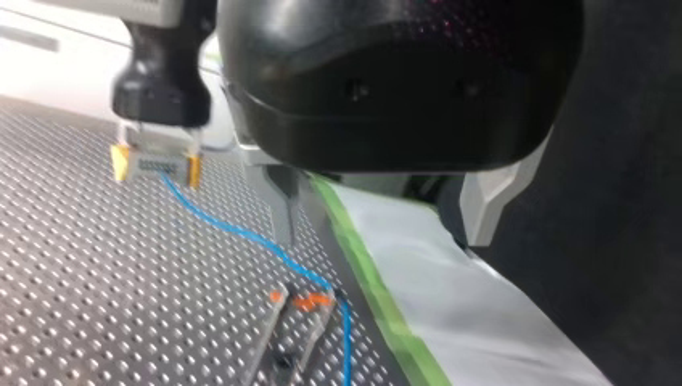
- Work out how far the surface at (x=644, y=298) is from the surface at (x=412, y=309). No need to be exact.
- Around 33 centimetres.
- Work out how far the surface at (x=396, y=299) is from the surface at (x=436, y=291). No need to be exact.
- Around 10 centimetres.
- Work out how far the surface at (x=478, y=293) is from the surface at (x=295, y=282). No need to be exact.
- Around 32 centimetres.
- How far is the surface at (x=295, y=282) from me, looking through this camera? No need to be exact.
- Around 55 centimetres.
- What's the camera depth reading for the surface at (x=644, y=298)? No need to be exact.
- Around 66 centimetres.
